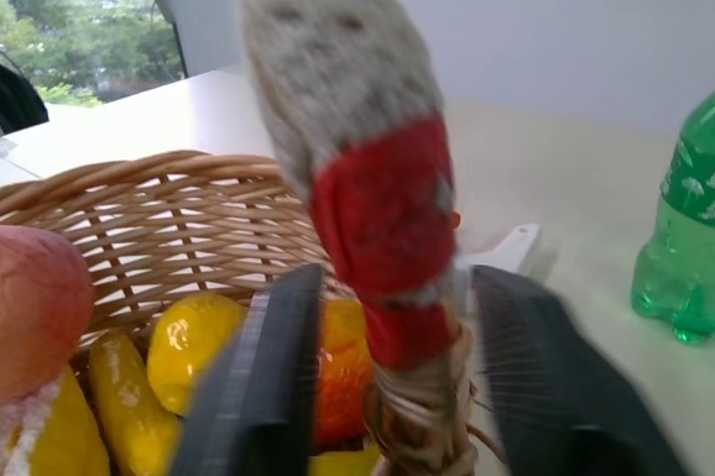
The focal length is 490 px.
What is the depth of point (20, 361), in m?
0.147
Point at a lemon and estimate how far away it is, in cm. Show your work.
Location: (202, 320)
Opposite edges: (156, 392), (217, 294)
Apparent size = sqrt((217 - 156)^2 + (392 - 294)^2) = 115 px
Real size: about 4.4 cm
Depth = focal length * real size / apparent size = 490 * 4.4 / 115 = 18.7 cm
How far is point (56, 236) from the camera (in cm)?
17.1
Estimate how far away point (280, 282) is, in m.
0.077
